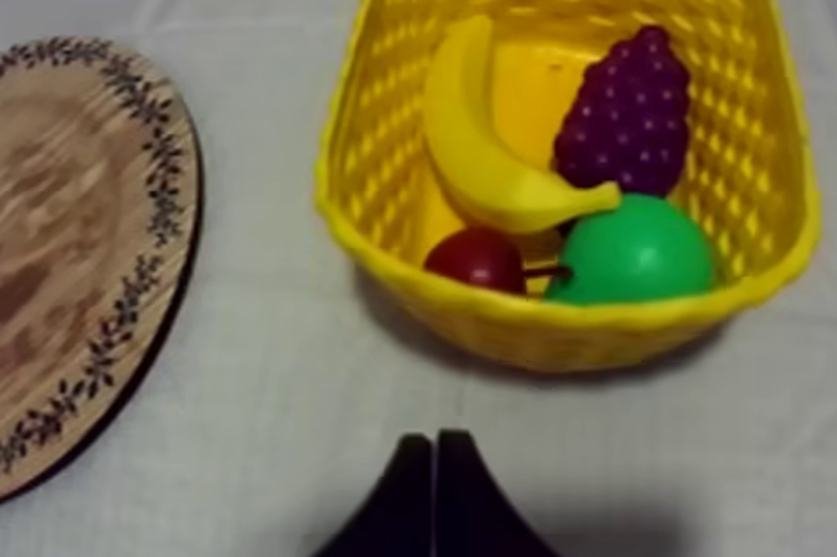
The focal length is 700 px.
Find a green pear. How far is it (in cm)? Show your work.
Pixel: (630, 250)
Edge pixels: (561, 253), (709, 243)
Size in the image = √((709 − 561)² + (253 − 243)²) = 148 px
True size ≈ 6.5 cm
Distance = focal length × true size / size in the image = 700 × 6.5 / 148 = 30.7 cm
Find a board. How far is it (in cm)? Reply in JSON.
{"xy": [9, 257], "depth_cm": 33.6}
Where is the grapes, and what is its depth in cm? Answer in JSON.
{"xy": [629, 113], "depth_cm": 31.2}
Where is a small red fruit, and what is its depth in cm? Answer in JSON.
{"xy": [475, 257], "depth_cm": 28.3}
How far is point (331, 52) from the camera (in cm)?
39.0
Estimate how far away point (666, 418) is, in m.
0.304
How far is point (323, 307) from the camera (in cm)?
32.7
